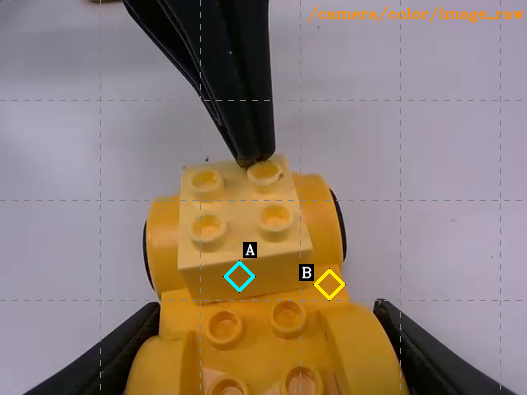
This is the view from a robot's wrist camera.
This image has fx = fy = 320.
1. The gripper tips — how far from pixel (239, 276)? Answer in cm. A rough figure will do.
around 2 cm
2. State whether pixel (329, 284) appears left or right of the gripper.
right
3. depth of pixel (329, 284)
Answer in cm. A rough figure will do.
around 9 cm
